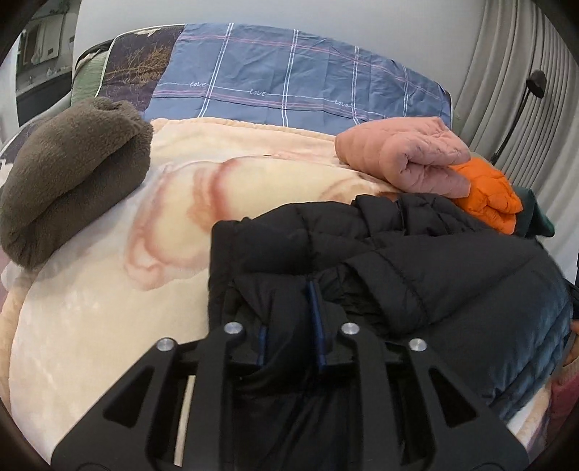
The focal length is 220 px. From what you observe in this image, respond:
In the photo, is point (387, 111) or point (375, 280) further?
point (387, 111)

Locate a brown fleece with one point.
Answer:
[68,174]

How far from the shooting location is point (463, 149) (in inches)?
11.39

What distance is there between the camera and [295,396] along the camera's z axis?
0.091 metres

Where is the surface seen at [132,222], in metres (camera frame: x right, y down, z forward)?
(-0.165, -0.011, 0.193)

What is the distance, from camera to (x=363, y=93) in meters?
0.849

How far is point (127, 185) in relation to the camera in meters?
0.215

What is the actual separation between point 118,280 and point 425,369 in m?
0.210

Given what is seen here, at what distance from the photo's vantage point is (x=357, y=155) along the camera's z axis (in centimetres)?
41.1

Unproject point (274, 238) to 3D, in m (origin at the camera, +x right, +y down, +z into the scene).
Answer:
(-0.009, 0.003, 0.142)

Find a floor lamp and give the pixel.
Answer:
(535, 83)

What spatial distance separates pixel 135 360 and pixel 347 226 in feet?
0.664

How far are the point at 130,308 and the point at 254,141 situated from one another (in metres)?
0.504

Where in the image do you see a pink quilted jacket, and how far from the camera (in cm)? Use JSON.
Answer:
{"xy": [401, 155], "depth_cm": 29.7}

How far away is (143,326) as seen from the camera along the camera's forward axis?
0.124 metres

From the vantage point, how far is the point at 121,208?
0.206 meters

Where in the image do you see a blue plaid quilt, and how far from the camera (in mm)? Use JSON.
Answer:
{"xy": [289, 90], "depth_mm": 792}

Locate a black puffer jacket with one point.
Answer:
(434,261)

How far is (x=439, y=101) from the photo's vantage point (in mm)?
904

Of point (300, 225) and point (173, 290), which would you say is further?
point (300, 225)

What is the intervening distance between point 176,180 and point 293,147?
0.389 meters

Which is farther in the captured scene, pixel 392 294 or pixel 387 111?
pixel 387 111
